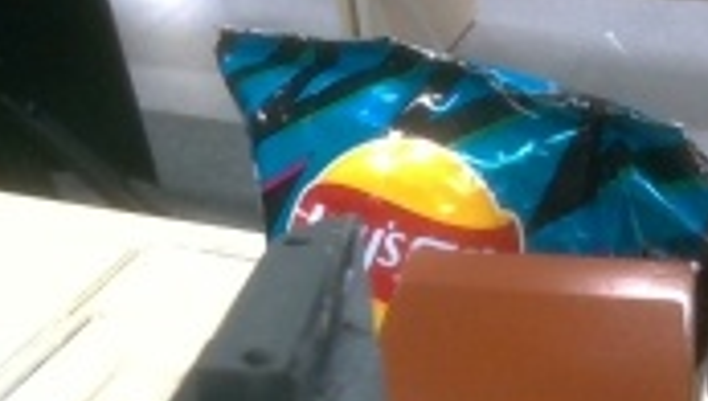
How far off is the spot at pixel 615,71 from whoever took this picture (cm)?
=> 191.4
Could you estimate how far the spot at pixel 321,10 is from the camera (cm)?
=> 236.4
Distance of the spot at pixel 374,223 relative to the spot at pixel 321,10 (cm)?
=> 220.7
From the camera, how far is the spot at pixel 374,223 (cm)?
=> 21.7
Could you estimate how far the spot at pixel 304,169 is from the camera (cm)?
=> 22.9
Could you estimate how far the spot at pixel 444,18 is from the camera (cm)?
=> 195.4
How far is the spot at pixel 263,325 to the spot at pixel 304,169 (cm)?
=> 14.9
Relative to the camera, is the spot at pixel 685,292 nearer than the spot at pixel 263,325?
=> No
